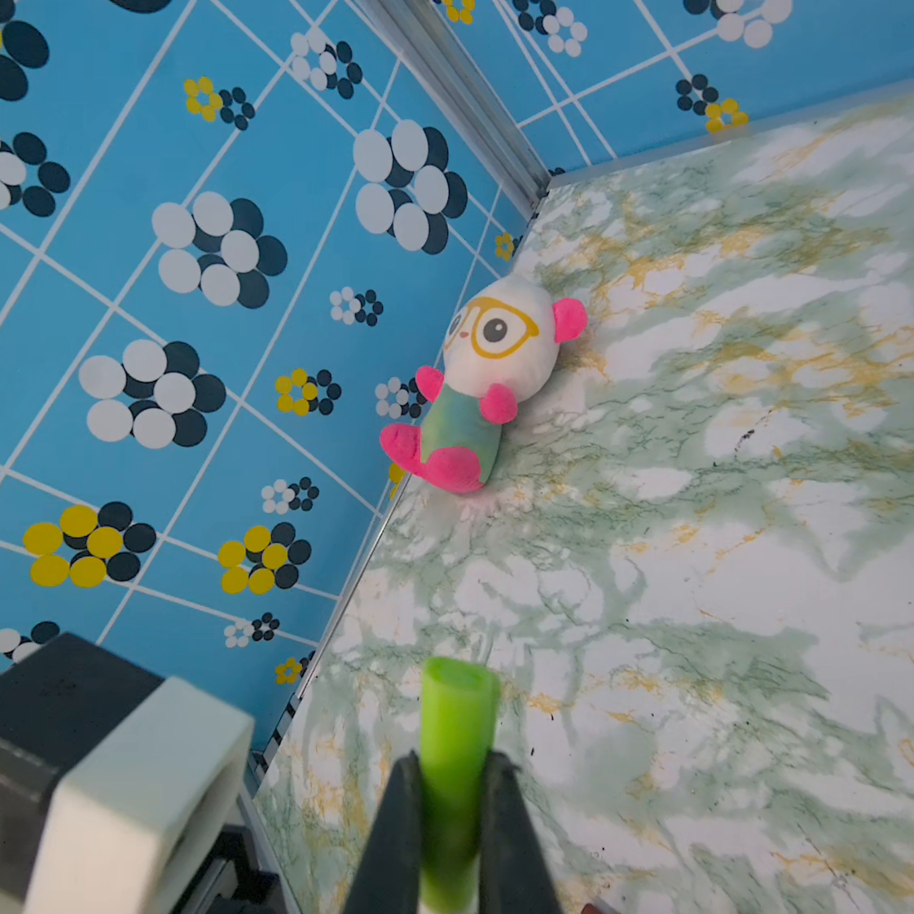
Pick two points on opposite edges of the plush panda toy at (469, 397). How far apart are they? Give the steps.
Actual size ≈ 18.4 cm
Endpoints: (419, 476), (541, 287)
Apparent size = √((541 - 419)² + (476 - 287)²) = 225 px
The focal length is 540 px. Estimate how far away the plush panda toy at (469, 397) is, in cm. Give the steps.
Distance = focal length · actual size / apparent size = 540 · 18.4 / 225 = 44.2 cm
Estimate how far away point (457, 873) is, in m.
0.083
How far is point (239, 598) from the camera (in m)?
0.588
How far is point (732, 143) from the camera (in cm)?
46.5
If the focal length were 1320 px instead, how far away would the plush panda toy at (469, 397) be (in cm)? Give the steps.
Distance = focal length · actual size / apparent size = 1320 · 18.4 / 225 = 107.9 cm
